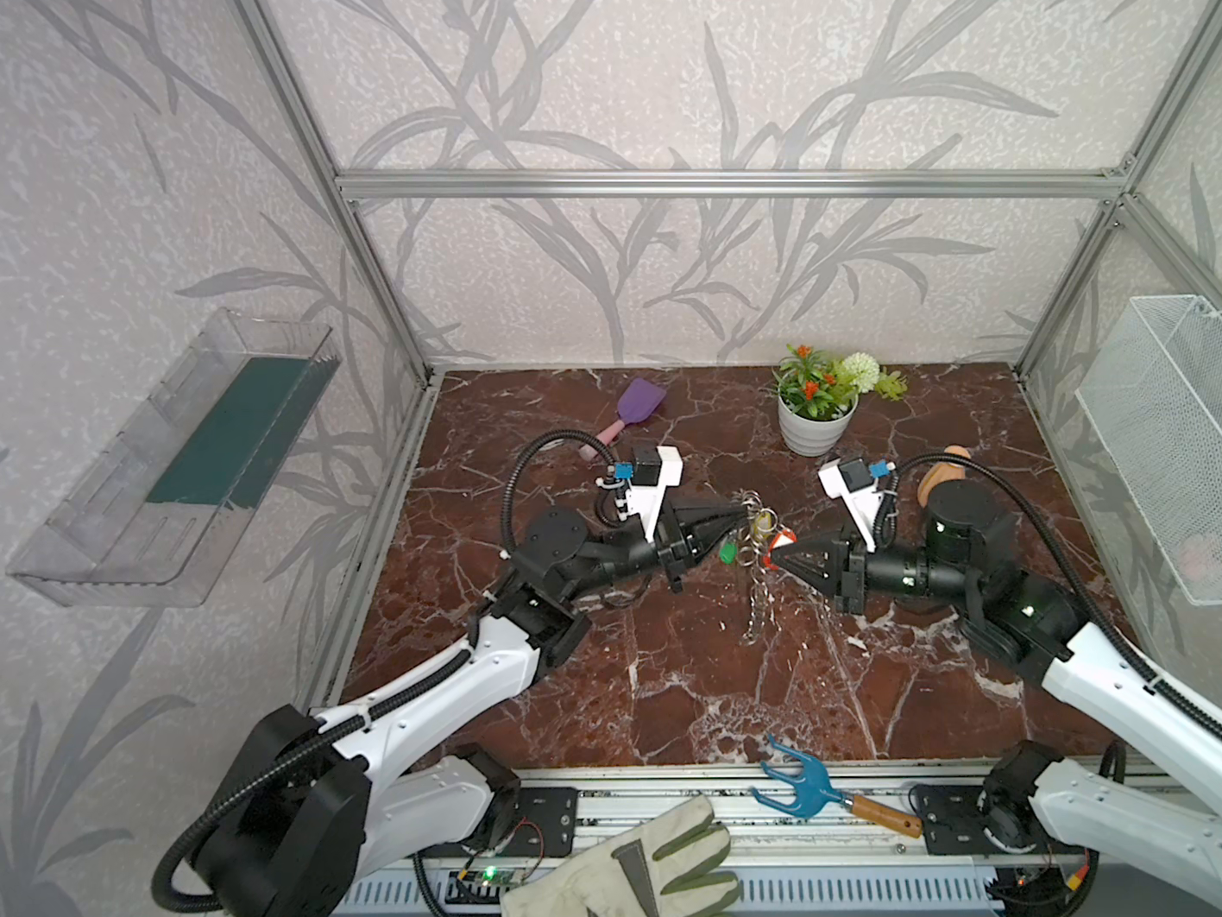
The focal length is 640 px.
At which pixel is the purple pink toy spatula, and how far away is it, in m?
(639, 399), 1.175 m
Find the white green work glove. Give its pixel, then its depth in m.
(666, 880), 0.710 m
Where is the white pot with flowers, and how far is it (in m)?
(816, 399), 0.992 m
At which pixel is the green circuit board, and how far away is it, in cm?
(485, 882), 71.8 cm
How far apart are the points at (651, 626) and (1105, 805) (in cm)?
55.1
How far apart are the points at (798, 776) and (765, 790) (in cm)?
4.5
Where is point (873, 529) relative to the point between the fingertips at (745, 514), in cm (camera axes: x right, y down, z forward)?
11.7, 0.5, -6.7
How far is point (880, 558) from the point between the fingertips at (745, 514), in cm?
14.3
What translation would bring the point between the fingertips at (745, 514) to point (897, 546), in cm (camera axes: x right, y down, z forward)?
14.5, 2.4, -5.3
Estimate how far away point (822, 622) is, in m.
0.910
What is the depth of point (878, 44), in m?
0.838
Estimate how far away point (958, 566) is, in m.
0.565
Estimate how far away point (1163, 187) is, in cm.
91.9
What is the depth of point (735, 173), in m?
0.970
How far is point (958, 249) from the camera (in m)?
1.080
